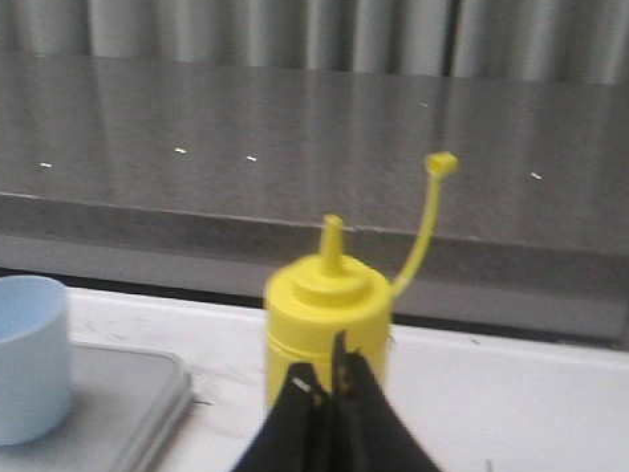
Tell me how far into the scene pixel 36,280 sits, measured from the camera. Give it in inches.
=> ~16.0 in
Work out how far pixel 463,4 is from the camera's viewpoint. Give it in inches.
=> ~42.1 in
Depth reading at pixel 502,329 in inches?
=> ~22.6 in
camera-to-pixel 599,53 minus camera-to-pixel 232,194 in inches?
=> ~17.5 in
